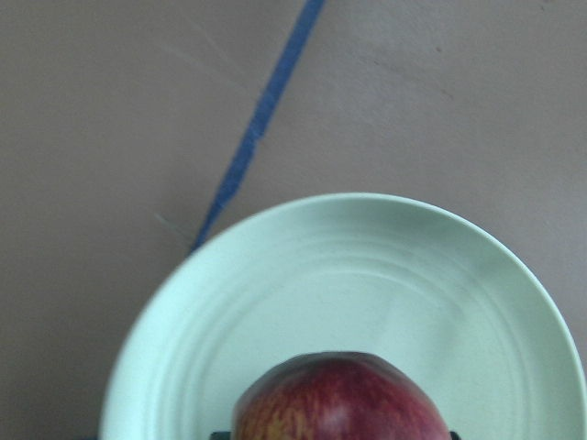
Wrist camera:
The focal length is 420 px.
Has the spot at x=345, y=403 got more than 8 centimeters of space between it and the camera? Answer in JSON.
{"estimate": true}
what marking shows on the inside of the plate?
Faint concentric rings
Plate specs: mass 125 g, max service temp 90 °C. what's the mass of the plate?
The plate's mass is 125 g.
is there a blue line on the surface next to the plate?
Yes, there is
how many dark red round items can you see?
One
